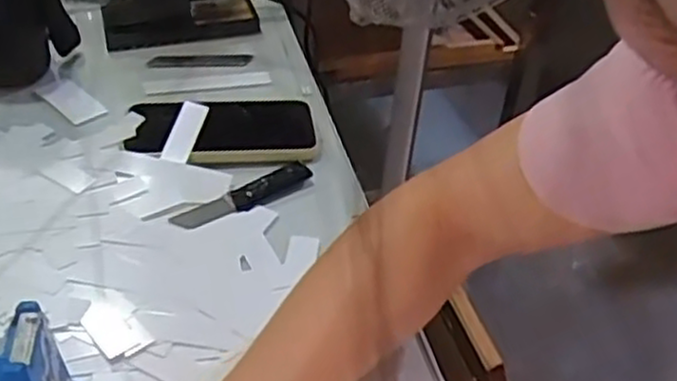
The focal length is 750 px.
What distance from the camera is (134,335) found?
451 mm

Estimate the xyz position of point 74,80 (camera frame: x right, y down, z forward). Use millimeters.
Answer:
(-251, -105, 690)

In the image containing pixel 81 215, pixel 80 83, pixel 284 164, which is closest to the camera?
pixel 81 215

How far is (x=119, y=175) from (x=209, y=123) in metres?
0.09

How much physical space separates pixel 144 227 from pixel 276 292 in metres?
0.11

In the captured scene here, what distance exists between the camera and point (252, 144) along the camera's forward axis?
0.62 meters

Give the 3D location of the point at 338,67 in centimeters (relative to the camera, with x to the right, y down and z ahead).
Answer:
(-0.3, -24.8, 153.5)

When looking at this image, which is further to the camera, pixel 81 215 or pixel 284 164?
pixel 284 164

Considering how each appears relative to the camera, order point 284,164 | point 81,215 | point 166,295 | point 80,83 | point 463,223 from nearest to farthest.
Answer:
1. point 463,223
2. point 166,295
3. point 81,215
4. point 284,164
5. point 80,83

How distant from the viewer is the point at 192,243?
0.53 meters

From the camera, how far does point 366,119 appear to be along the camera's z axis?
152.0 centimetres

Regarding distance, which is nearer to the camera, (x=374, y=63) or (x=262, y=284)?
(x=262, y=284)

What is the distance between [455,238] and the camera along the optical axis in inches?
17.07

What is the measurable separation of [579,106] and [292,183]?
279 millimetres

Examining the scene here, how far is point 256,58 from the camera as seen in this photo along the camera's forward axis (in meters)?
0.76

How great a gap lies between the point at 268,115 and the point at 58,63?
0.23 metres

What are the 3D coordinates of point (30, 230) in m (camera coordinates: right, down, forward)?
(-0.225, 0.029, 0.525)

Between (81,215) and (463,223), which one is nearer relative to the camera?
(463,223)

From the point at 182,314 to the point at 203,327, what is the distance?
17 mm

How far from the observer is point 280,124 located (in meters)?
0.64

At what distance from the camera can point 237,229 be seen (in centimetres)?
55.0

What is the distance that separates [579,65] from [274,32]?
39.70 inches

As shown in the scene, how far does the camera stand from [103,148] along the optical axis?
0.60 metres
